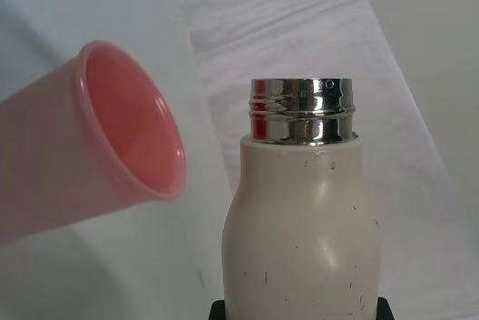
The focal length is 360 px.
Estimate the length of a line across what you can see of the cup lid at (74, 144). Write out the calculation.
True size ≈ 5.8 cm
Endpoints: (56, 69), (93, 216)
Size in the image = √((93 - 56)² + (216 - 69)²) = 152 px
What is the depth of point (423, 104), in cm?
80.0
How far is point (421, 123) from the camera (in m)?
0.546
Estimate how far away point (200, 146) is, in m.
0.456
